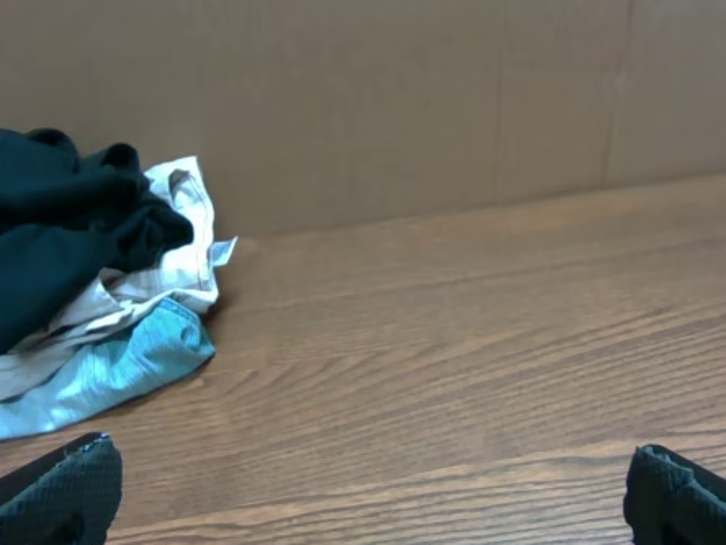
For the spot at 31,27 versus the spot at 492,426, the deeper object is the spot at 31,27.
The camera sees the spot at 519,213 at a depth of 61.2 centimeters.
From the camera's viewpoint, the closer of the spot at 77,56 and the spot at 429,468 is the spot at 429,468.
